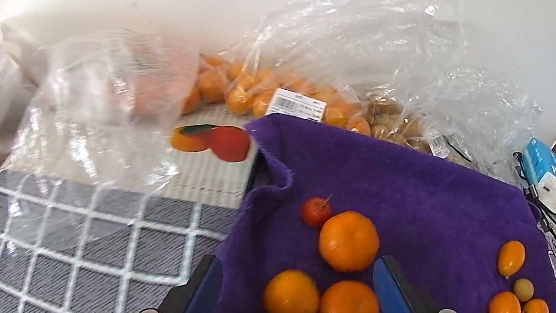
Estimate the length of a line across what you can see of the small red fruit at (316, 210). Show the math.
True size ≈ 2.5 cm
Opposite edges: (304, 223), (327, 200)
Size in pixels = sqrt((327 - 304)^2 + (223 - 200)^2) = 33 px
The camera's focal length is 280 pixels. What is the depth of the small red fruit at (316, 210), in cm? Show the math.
Depth = focal length * true size / size in pixels = 280 * 2.5 / 33 = 21.2 cm
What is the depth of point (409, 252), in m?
0.23
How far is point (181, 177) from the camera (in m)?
0.23
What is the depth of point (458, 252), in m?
0.24
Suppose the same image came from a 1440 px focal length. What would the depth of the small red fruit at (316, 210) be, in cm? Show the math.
Depth = focal length * true size / size in pixels = 1440 * 2.5 / 33 = 109.1 cm
